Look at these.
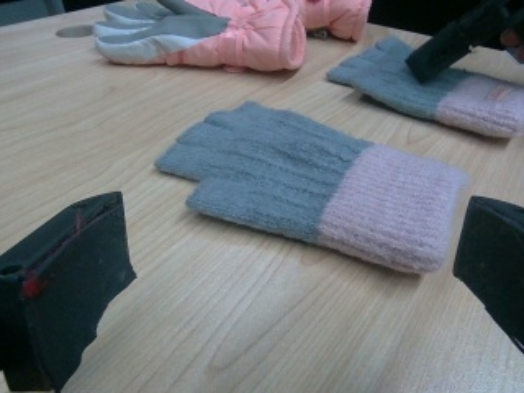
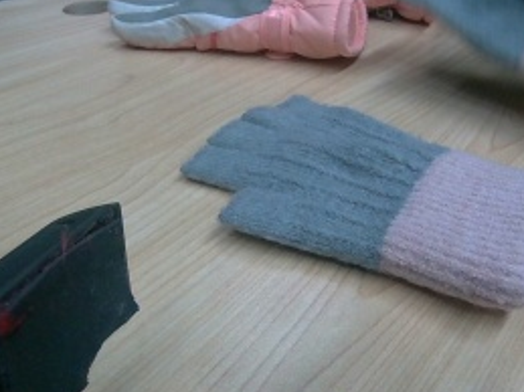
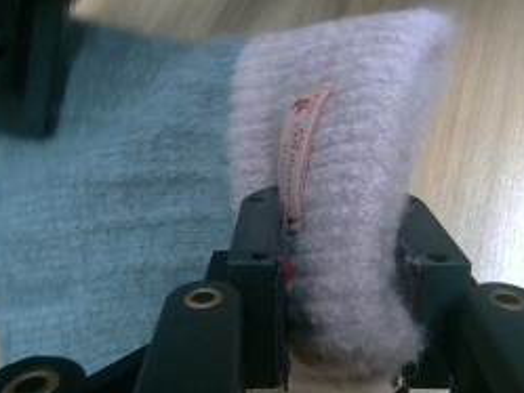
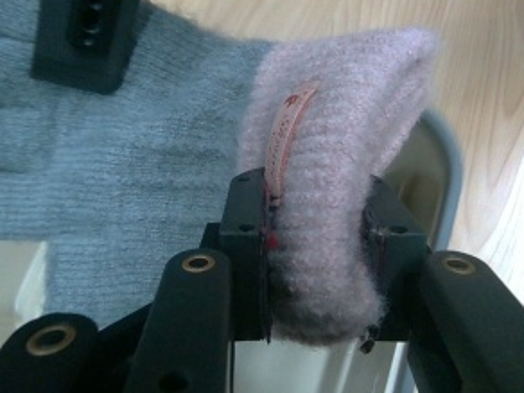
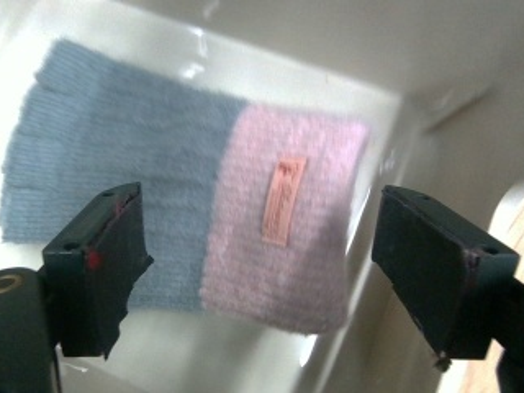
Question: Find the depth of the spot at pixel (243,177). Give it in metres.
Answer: 0.139 meters

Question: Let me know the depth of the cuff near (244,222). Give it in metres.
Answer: 0.138 meters

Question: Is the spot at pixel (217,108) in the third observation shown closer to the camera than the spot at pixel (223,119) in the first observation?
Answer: yes

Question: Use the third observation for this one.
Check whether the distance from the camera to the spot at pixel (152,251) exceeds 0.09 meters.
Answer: yes

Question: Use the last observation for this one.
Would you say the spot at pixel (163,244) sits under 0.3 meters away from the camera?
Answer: yes

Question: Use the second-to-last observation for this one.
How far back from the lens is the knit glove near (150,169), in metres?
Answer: 0.123 meters

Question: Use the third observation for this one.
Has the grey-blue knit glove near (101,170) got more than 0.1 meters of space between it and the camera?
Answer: yes

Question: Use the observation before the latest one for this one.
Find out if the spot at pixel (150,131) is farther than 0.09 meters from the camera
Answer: yes

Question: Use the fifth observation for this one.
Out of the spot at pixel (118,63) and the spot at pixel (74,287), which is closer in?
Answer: the spot at pixel (74,287)

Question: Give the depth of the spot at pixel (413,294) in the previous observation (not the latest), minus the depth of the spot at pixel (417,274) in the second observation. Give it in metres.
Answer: -0.075 meters

